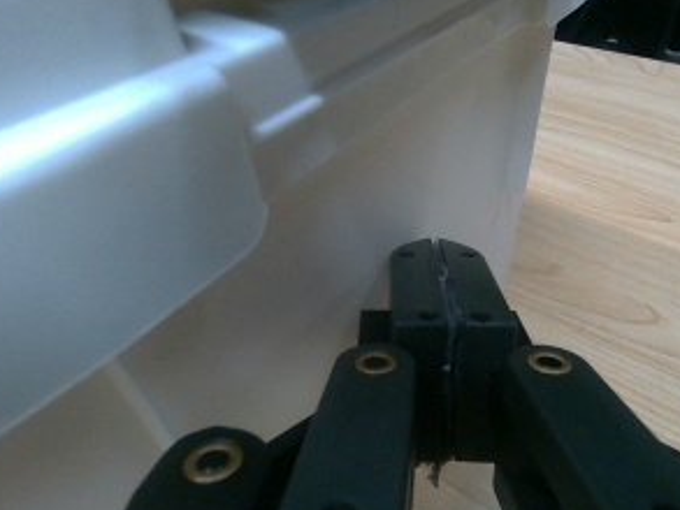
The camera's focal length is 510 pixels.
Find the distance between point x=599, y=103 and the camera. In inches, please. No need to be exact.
12in.
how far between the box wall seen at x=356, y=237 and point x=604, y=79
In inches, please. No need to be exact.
13in.
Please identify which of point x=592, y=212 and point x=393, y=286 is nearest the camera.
Point x=393, y=286.
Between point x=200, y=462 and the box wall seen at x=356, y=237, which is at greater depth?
The box wall seen at x=356, y=237.
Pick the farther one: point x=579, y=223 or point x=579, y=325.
Point x=579, y=223.
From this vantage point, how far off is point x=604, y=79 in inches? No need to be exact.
13in.
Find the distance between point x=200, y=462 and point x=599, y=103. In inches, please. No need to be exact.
13in.
